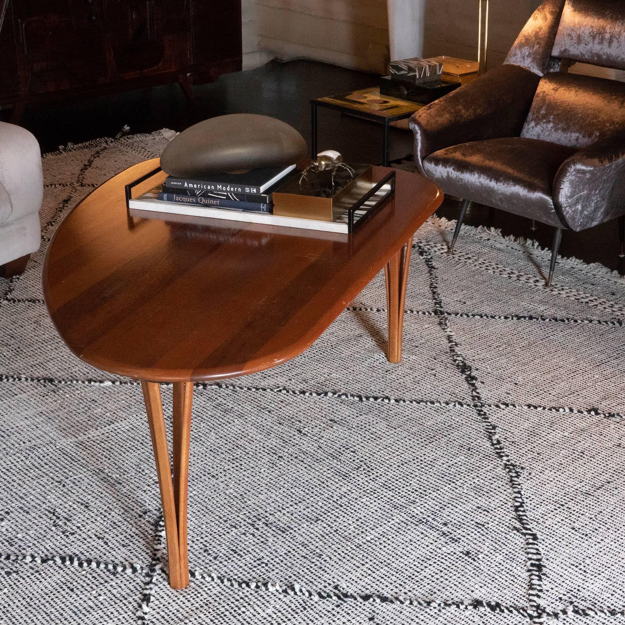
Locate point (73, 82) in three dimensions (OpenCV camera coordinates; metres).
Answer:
(-1.27, -1.22, 4.22)

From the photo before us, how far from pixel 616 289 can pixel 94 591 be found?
179cm

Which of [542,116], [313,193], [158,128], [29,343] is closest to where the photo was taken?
[313,193]

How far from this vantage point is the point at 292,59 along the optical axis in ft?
18.9

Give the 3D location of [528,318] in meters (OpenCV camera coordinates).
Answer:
(0.63, 0.02, 2.31)

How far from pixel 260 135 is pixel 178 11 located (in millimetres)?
3058

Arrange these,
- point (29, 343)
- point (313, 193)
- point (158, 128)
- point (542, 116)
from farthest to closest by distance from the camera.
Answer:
point (158, 128), point (542, 116), point (29, 343), point (313, 193)

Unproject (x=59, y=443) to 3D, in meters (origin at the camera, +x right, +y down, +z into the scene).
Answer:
(-0.57, 0.30, 1.80)

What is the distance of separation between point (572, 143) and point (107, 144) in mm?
2212

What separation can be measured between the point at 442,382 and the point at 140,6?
10.6ft

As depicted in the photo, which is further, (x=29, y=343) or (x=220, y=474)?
(x=29, y=343)

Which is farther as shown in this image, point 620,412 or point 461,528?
point 620,412

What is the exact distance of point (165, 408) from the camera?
74.7 inches

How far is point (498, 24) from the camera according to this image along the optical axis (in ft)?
14.7

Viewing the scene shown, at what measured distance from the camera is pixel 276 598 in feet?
4.56

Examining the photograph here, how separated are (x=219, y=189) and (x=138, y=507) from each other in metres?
0.69

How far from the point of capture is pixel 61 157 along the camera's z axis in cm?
366

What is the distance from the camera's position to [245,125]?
5.93 ft

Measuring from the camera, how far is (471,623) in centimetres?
134

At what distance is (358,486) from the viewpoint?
1.66 meters

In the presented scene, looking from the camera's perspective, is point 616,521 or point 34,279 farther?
point 34,279

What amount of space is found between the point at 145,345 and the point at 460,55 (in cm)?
399

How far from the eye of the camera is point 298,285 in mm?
1427
